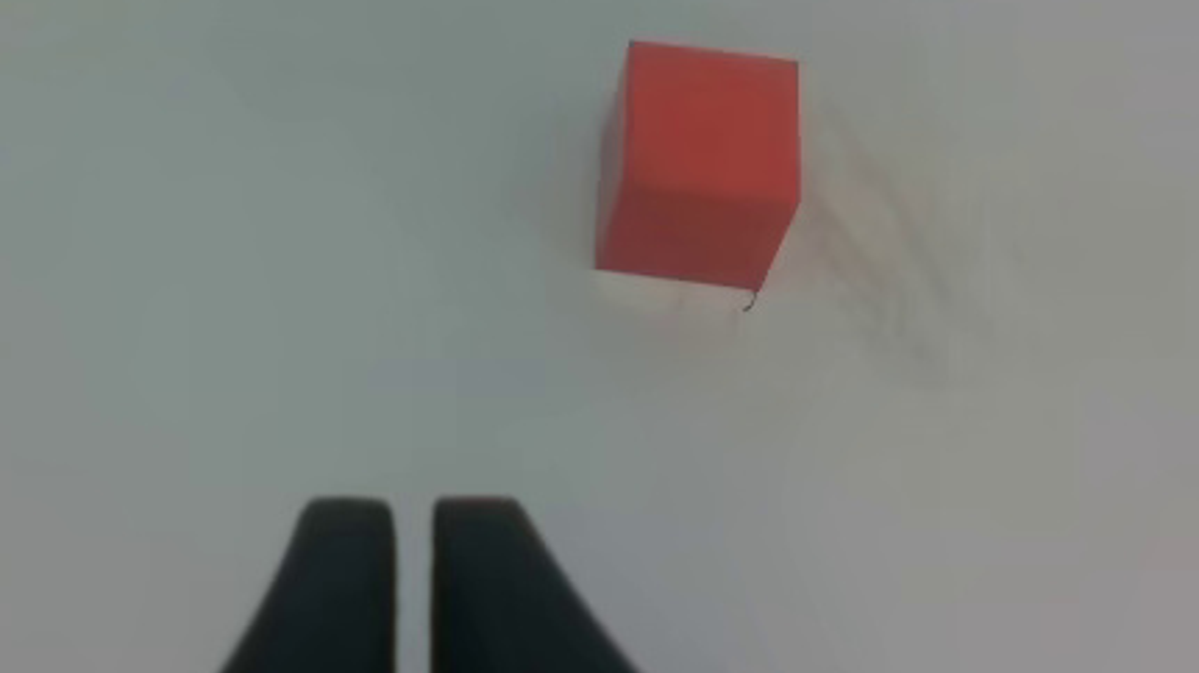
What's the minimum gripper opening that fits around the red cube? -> roughly 4.3cm
